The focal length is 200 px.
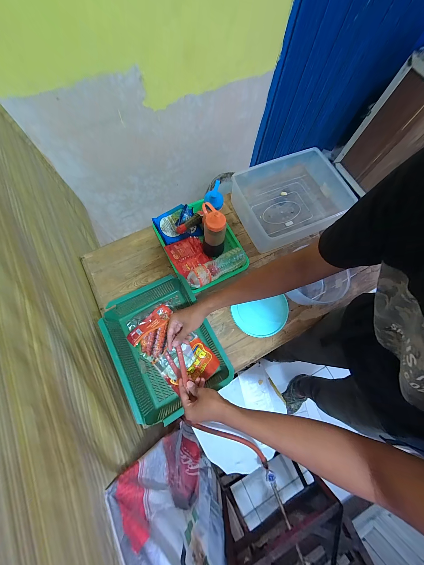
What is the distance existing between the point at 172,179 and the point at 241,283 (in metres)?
1.103

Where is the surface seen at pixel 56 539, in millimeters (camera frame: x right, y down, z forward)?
(-185, 306, 240)

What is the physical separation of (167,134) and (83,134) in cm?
37.4

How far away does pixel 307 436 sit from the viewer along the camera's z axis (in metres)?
0.354

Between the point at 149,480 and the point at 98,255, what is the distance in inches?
25.73

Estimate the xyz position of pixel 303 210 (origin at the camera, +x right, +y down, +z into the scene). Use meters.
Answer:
(0.362, -0.284, 0.798)

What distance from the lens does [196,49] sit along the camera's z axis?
2.194 ft

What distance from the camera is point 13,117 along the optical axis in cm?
70.8

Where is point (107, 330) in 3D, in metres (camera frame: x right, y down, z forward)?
(-0.291, 0.134, 0.561)

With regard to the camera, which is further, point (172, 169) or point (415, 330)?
point (172, 169)

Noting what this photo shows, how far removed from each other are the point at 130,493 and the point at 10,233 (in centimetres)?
57.6

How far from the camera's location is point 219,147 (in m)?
1.255

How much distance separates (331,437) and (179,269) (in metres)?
0.551

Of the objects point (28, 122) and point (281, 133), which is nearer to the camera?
point (28, 122)

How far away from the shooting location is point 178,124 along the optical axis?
98.0 centimetres

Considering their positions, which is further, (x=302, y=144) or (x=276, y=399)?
(x=302, y=144)

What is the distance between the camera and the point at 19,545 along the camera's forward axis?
0.205 meters

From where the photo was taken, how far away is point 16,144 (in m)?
0.703

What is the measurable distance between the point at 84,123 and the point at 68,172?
24.0cm

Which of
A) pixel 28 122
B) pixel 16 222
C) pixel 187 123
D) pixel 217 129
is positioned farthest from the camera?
pixel 217 129

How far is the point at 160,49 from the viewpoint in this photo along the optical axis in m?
0.696

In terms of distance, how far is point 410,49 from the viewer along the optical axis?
1249 millimetres

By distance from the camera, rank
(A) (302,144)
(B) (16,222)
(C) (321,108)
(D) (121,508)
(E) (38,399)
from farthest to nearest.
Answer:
1. (A) (302,144)
2. (C) (321,108)
3. (B) (16,222)
4. (D) (121,508)
5. (E) (38,399)
